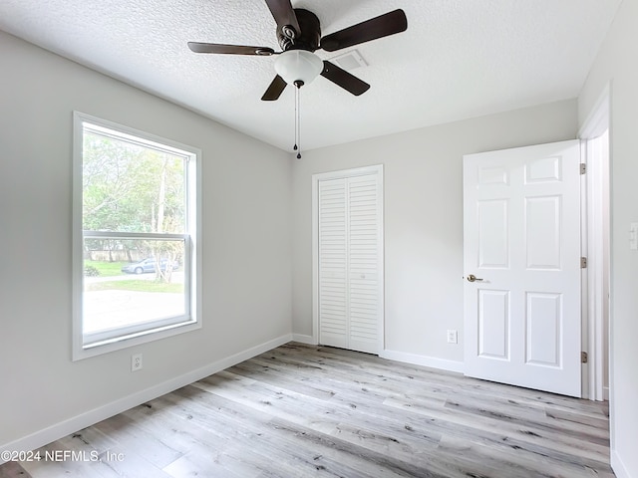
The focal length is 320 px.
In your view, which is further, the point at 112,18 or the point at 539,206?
the point at 539,206

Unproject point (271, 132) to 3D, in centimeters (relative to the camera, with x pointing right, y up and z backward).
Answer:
(-52, 116, -347)

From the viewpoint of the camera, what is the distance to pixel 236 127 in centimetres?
333

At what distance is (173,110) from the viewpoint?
277 centimetres

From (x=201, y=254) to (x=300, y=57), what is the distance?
203cm

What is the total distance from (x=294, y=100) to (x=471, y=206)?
1869 millimetres

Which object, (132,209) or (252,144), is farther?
(252,144)

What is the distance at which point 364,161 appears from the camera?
145 inches

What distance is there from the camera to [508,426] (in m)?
2.16

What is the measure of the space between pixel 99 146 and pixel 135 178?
324 mm

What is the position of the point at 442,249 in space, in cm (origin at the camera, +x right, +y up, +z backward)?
(124, -11, -320)

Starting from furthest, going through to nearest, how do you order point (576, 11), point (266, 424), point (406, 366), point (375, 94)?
point (406, 366)
point (375, 94)
point (266, 424)
point (576, 11)

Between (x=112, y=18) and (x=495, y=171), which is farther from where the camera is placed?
(x=495, y=171)

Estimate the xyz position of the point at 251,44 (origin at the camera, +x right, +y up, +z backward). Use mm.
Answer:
(-413, 1195, -1951)

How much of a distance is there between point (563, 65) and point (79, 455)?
397 cm

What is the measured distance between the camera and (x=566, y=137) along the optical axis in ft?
8.87

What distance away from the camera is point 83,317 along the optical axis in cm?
218

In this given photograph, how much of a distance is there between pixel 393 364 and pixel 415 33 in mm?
2911

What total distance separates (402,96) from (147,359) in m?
2.98

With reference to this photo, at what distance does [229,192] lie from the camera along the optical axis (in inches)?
130

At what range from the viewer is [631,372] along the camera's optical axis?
1.52 m

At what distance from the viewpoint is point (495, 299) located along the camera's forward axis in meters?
2.86

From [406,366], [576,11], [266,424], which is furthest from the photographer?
[406,366]
